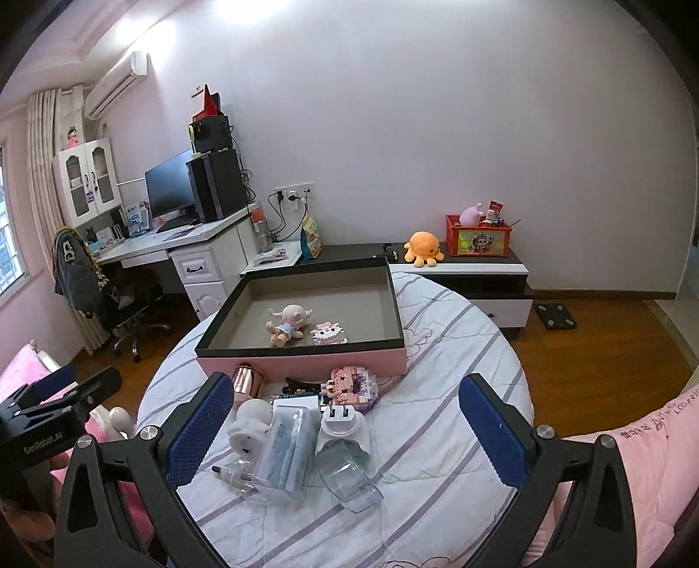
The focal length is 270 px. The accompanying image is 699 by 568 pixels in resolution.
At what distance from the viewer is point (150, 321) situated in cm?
176.6

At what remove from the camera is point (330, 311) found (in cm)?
46.1

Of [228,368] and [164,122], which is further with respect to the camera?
[164,122]

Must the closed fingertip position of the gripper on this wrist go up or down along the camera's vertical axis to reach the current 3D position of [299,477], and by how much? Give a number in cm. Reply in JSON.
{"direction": "down", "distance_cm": 11.6}

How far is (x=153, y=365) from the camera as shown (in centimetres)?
143.7

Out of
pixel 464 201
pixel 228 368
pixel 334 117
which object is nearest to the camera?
pixel 228 368

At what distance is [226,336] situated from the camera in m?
0.412

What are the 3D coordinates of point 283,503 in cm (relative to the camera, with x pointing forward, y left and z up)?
(19.7, 5.8, -19.3)

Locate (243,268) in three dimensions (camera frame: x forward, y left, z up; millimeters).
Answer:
(1405, 555, 167)

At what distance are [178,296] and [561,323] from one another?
2.965 metres

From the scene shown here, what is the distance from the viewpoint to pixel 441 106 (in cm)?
107.0

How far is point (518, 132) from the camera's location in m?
1.028

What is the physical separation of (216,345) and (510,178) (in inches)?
61.71

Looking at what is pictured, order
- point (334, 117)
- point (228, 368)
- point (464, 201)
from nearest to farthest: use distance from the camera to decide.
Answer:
point (228, 368) → point (334, 117) → point (464, 201)

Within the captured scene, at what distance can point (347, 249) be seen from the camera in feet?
4.977

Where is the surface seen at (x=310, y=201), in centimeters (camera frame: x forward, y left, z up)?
(148.3, 19.8, 56.9)

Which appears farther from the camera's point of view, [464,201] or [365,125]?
[464,201]

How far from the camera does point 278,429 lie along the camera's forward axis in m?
0.219

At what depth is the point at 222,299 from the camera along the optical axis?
129.8 cm

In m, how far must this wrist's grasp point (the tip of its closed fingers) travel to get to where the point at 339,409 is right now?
0.129

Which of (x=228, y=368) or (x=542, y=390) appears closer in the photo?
(x=228, y=368)

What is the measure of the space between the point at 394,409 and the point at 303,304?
0.891 ft

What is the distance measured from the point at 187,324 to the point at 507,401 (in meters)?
2.078

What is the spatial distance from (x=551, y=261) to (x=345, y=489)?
1.826 m

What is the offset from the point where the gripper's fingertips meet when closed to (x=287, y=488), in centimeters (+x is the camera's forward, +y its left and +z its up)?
(5.1, 4.9, -12.0)

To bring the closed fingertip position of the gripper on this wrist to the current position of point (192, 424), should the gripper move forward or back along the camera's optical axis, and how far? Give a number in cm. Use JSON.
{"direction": "back", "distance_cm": 5.8}

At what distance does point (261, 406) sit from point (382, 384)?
0.475ft
